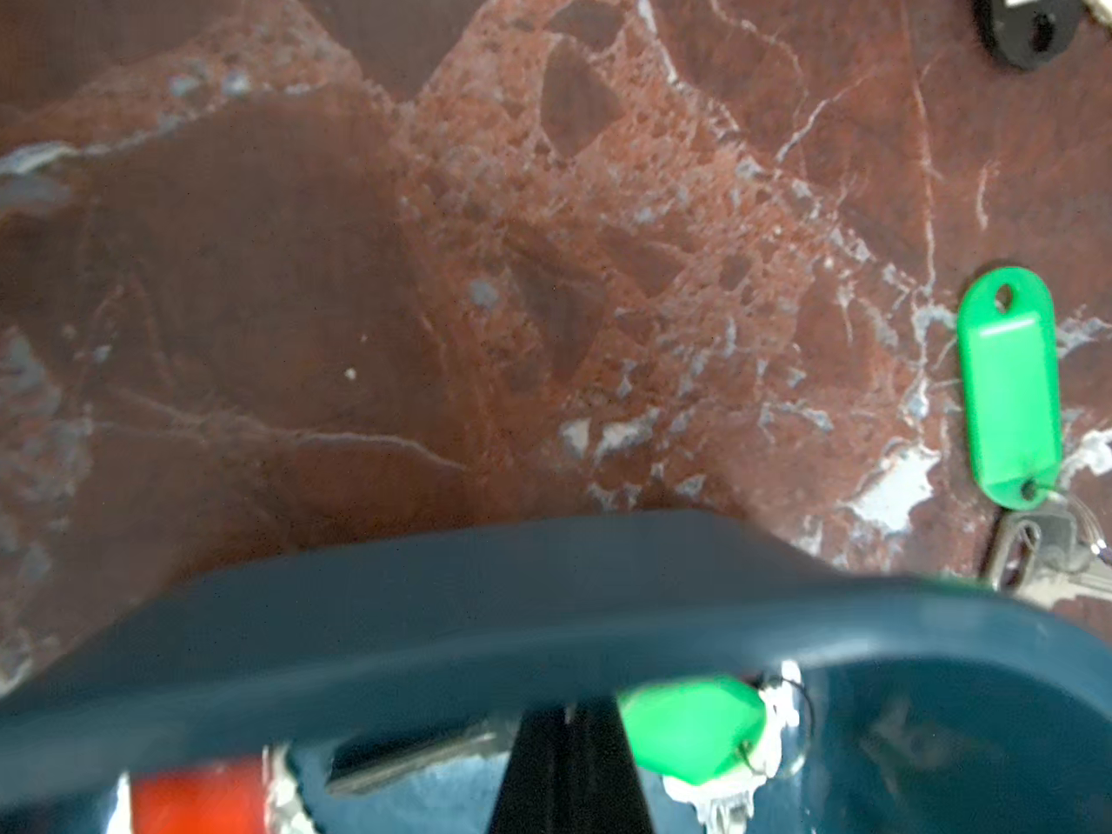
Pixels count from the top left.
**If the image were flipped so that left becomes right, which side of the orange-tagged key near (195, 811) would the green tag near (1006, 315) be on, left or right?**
Left.

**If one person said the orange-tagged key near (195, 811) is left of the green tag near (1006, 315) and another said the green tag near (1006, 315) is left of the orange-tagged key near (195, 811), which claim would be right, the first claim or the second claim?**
The first claim.

